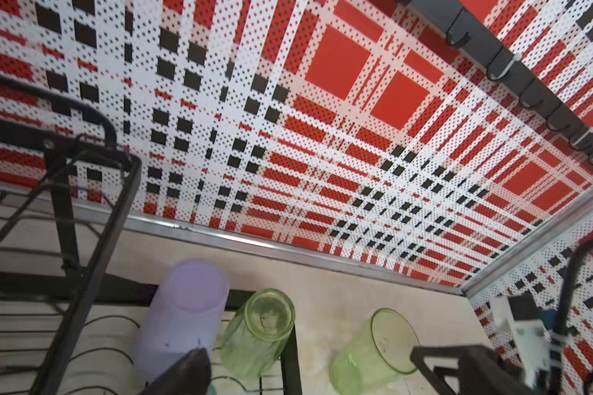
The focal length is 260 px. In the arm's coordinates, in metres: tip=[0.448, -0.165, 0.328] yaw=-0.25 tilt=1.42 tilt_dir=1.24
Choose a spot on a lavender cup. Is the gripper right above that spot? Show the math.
Lavender cup: at (185, 318)
Spot straight below the gripper: below the picture
Error right in the picture: about -0.062 m
Error up in the picture: about 0.090 m
Picture right, in the arm's axes = (cos(yaw), sin(yaw)) = (cos(-0.25), sin(-0.25)) = (0.969, -0.247)
Picture up, in the arm's axes = (-sin(yaw), cos(yaw)) = (0.247, 0.969)
Move = error right * picture right + error up * picture up = -0.062 * (0.969, -0.247) + 0.090 * (0.247, 0.969) = (-0.038, 0.103) m
New position = tip + move = (0.448, -0.165) + (-0.038, 0.103) = (0.410, -0.062) m
Length of the move = sqrt((-0.038)^2 + 0.103^2) = 0.110 m
Lined up (within 0.02 m)? 0.110 >= 0.02, so no
